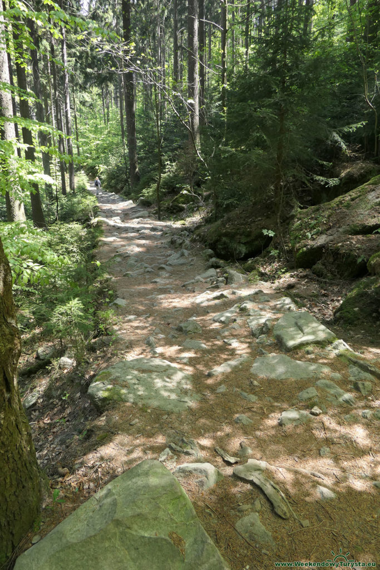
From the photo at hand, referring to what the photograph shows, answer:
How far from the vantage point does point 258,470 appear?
8.11ft

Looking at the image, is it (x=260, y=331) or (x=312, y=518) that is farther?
(x=260, y=331)

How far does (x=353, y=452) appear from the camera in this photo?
2.67m

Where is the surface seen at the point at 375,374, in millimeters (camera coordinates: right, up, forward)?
(2082, -1010, 3617)

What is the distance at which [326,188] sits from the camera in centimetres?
882

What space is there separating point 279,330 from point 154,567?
346 centimetres

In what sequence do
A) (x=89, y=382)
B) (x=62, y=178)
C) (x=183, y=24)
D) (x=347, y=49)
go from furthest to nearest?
1. (x=183, y=24)
2. (x=62, y=178)
3. (x=347, y=49)
4. (x=89, y=382)

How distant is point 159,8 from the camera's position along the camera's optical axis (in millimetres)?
22500

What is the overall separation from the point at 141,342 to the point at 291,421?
2.62 m

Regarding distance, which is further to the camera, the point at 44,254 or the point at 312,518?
the point at 44,254

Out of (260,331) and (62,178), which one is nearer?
(260,331)

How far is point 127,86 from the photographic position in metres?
16.9

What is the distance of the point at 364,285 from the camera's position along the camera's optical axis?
5.30 m

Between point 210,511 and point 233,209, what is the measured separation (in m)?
9.40

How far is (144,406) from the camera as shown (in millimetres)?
3363

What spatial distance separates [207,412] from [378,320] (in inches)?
121

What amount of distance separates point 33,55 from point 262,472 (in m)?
17.3

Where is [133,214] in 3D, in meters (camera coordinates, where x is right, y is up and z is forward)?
(-2.97, 3.71, 16.84)

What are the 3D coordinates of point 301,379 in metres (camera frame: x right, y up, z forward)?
(1.28, -1.08, 3.69)

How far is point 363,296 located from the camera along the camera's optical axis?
16.8 feet

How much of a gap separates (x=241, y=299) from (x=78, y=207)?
13.2m

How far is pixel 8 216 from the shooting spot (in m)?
7.75

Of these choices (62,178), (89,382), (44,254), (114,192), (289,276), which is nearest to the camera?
(89,382)
